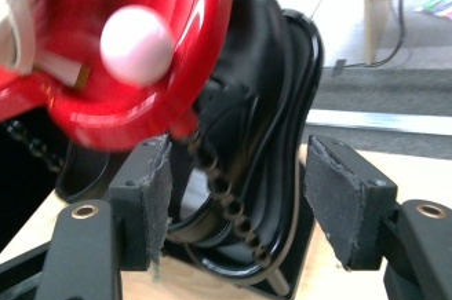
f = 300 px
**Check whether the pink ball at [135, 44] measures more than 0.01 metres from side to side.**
Yes.

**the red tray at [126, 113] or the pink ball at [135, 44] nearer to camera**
The pink ball.

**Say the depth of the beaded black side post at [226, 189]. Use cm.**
20.3 centimetres.

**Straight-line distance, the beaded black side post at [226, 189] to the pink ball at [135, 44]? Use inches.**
4.6 inches.

